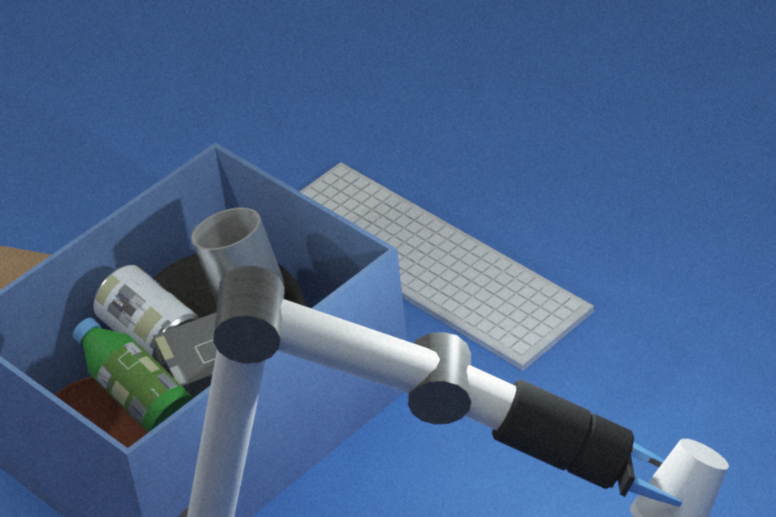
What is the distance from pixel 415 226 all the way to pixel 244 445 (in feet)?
2.410

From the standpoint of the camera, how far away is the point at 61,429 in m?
2.270

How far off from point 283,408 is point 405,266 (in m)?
0.370

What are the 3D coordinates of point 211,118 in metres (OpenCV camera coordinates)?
(-0.242, -0.192, 2.931)

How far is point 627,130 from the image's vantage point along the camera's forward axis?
111.74 inches

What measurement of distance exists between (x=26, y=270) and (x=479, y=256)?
21.93 inches

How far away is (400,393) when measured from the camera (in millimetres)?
2509

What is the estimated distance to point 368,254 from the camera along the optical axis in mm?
2413

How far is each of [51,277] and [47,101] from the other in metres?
0.626

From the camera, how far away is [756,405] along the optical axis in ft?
8.052

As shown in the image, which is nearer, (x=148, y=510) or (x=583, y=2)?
(x=148, y=510)

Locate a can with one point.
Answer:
[139, 306]

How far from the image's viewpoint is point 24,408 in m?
2.314

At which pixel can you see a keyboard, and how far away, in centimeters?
[457, 271], 263.7 centimeters

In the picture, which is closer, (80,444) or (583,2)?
(80,444)

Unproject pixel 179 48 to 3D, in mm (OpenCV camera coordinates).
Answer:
(-298, -300, 3056)

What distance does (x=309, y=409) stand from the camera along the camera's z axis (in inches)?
93.89

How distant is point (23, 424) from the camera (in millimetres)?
2343
